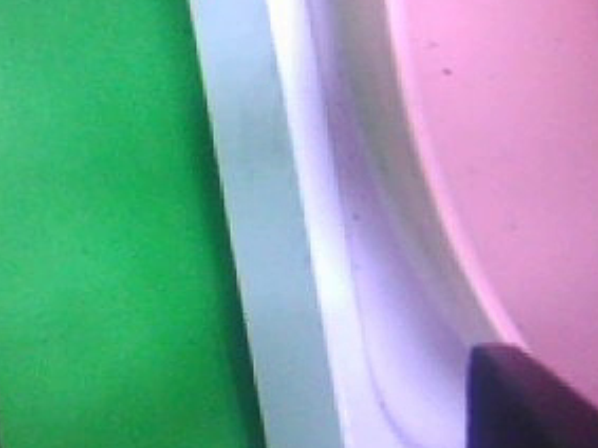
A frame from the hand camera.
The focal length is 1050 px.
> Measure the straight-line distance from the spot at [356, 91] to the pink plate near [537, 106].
about 5.3 cm
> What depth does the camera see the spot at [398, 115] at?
about 16.0 cm
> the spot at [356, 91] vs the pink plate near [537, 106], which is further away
the pink plate near [537, 106]
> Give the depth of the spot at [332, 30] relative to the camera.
about 18.1 cm
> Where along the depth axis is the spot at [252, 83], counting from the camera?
about 18.9 cm
